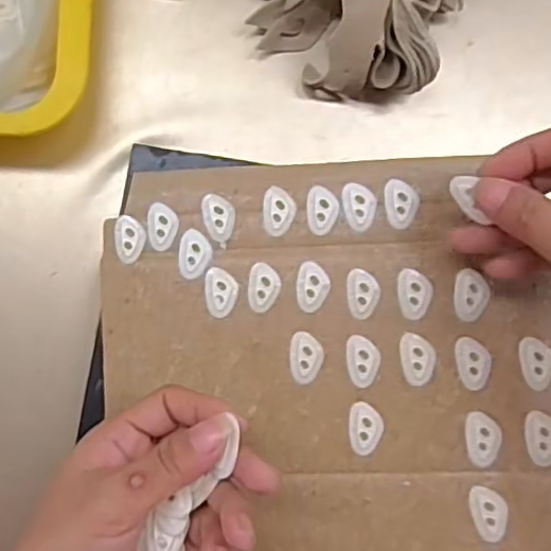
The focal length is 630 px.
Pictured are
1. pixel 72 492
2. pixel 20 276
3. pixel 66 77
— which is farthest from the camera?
pixel 20 276

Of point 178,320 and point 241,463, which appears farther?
point 178,320

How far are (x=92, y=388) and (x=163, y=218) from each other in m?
0.100

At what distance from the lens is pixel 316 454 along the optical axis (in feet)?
1.127

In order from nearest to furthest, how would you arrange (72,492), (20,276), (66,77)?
(72,492)
(66,77)
(20,276)

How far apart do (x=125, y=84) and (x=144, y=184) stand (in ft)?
0.241

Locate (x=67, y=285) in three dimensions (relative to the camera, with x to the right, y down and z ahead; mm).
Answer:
(-124, 6, 357)

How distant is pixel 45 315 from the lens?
1.171 ft

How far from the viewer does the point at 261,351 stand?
0.341 meters

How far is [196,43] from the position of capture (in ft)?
1.222

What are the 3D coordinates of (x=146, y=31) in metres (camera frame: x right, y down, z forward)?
(-0.079, -0.151, 0.369)

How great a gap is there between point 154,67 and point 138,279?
0.436ft

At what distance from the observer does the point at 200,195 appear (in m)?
0.340

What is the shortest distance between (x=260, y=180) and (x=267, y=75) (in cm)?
7.4

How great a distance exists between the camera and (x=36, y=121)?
12.53 inches

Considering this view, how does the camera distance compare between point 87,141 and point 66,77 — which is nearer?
point 66,77

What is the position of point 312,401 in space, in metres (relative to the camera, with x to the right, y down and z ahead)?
(0.016, 0.064, 0.343)

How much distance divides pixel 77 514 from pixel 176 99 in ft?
0.770

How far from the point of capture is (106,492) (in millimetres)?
258

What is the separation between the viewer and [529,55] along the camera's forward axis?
0.392 metres

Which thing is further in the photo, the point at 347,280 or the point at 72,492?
the point at 347,280

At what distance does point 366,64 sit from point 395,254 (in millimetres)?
103

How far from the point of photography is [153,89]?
1.204 feet
